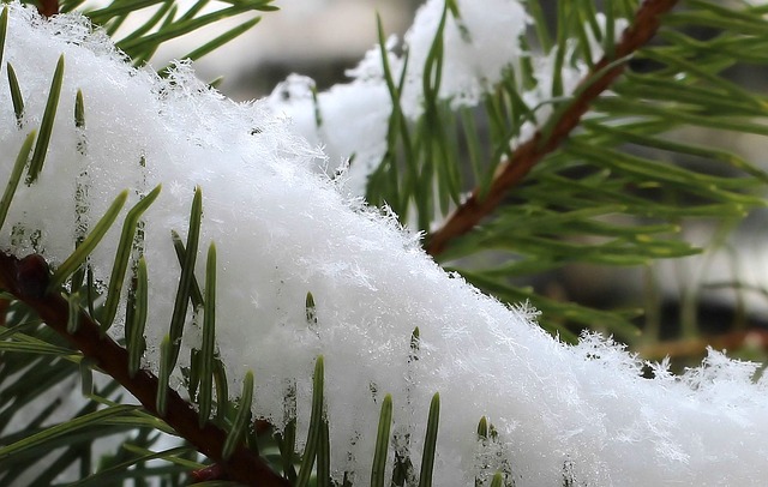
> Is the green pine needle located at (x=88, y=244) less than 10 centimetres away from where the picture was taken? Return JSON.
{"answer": false}
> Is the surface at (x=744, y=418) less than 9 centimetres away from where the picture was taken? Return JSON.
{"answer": false}
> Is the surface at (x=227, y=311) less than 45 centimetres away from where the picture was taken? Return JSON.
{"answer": true}
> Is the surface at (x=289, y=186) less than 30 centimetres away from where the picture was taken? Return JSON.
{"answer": true}
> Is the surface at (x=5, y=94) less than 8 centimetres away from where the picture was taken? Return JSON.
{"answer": false}
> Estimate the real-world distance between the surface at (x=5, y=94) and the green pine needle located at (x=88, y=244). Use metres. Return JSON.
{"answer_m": 0.028}
